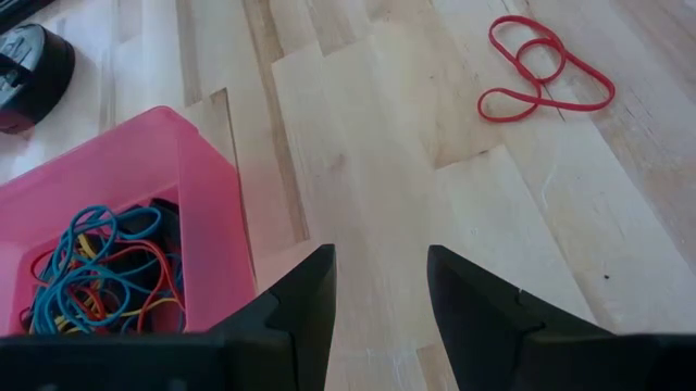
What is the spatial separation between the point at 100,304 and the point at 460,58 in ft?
0.912

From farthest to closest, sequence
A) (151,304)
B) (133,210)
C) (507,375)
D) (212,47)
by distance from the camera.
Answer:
1. (212,47)
2. (133,210)
3. (151,304)
4. (507,375)

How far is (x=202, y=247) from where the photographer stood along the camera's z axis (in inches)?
7.44

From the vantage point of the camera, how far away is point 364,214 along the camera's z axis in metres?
0.220

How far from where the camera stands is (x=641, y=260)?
0.544ft

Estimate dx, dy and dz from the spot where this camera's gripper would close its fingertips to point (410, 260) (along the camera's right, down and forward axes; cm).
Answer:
(2.4, 1.6, 9.3)

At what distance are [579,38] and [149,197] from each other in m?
0.323

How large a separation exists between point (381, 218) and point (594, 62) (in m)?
0.153

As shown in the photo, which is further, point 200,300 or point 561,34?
point 561,34

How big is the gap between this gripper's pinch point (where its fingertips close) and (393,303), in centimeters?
9.8

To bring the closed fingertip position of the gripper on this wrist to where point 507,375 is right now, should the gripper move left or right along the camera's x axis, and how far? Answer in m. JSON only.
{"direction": "right", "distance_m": 0.018}

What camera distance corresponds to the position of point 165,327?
23.1cm

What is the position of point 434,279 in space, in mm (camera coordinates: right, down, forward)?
(23, 23, 99)

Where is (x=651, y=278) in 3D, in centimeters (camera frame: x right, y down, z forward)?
(14.0, 3.7, 16.2)

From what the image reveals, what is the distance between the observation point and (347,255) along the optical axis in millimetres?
216

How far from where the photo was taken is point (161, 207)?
25.2 centimetres

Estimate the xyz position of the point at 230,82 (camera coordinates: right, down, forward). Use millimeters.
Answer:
(-103, -99, 297)

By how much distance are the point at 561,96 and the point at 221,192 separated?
8.51 inches

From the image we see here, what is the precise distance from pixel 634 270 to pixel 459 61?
155 millimetres

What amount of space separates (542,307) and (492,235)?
13.1 centimetres

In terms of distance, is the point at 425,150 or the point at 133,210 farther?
the point at 133,210

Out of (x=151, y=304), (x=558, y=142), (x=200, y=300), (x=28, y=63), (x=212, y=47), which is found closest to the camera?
(x=200, y=300)

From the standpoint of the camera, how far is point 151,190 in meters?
0.281

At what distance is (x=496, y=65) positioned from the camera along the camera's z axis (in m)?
0.221

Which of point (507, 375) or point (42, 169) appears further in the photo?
point (42, 169)

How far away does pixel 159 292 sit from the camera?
229 mm

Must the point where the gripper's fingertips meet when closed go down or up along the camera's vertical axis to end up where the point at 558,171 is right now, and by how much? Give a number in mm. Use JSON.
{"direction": "up", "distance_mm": 34}
